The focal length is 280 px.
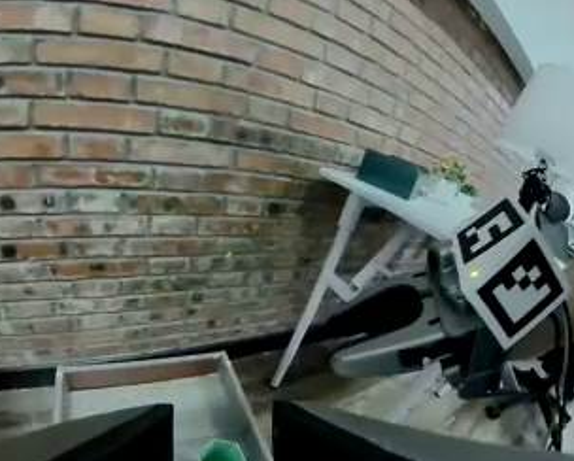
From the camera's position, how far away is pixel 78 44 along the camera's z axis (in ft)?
1.254

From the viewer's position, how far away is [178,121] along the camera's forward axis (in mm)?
551

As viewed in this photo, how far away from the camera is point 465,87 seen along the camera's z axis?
3.411 feet

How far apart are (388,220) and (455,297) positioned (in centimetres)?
95.7

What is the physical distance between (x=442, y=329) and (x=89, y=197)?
62.5 cm

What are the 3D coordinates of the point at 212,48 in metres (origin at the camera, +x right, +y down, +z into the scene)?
(-0.136, -0.373, 0.523)

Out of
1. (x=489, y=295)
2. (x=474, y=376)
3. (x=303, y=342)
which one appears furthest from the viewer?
(x=303, y=342)

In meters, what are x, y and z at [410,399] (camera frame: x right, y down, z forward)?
(0.282, 0.356, 0.555)

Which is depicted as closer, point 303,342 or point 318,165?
point 318,165

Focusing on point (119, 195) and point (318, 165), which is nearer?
point (119, 195)

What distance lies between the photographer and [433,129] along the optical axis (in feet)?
3.382

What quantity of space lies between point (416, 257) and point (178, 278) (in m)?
1.186

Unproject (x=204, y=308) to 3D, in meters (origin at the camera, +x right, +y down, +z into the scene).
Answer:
(-0.249, 0.242, 0.832)

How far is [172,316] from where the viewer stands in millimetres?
775

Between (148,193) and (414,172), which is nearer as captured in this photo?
(148,193)

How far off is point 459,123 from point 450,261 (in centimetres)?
115.4

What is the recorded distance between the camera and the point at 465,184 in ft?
3.199

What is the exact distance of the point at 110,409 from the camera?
389 mm

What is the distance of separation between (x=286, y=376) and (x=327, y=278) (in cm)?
50.9

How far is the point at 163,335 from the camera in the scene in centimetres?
79.2

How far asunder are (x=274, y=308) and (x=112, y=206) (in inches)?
26.36

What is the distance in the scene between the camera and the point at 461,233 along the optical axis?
23.2 cm

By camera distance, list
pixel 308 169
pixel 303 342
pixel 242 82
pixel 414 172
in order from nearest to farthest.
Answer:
1. pixel 242 82
2. pixel 414 172
3. pixel 308 169
4. pixel 303 342
